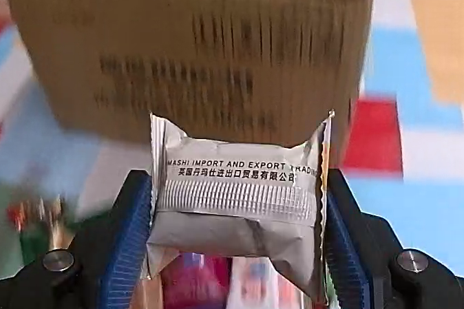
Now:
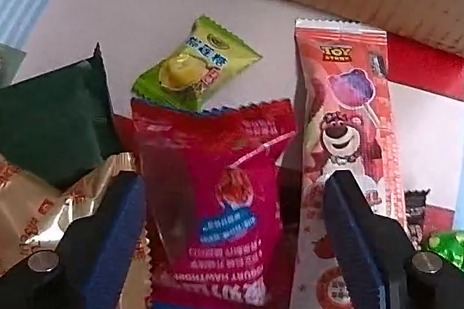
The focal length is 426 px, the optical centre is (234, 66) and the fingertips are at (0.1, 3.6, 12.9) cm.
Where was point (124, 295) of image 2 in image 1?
[146, 307]
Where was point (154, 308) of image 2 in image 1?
out of view
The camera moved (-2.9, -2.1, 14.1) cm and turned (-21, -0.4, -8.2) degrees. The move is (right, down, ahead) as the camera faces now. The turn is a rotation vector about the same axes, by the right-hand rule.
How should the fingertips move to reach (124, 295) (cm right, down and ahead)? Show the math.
Match in image 1: (146, 307)
Lens distortion: too large to triangulate
Estimated depth ~ 11.3 cm
Right of the camera ~ -3.3 cm
Down from the camera ~ 7.0 cm
Offset = (right, down, depth) - fingertips = (-3.3, 7.0, 11.3) - (0.1, 3.6, 12.9) = (-3.4, 3.4, -1.6) cm
Between the fingers? no
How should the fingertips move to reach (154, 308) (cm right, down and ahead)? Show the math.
Match in image 1: out of view, so can't triangulate
Estimated depth ~ 12.0 cm
Right of the camera ~ -2.6 cm
Down from the camera ~ 7.9 cm
Offset = (right, down, depth) - fingertips = (-2.6, 7.9, 12.0) - (0.1, 3.6, 12.9) = (-2.7, 4.3, -0.9) cm
Between the fingers? no
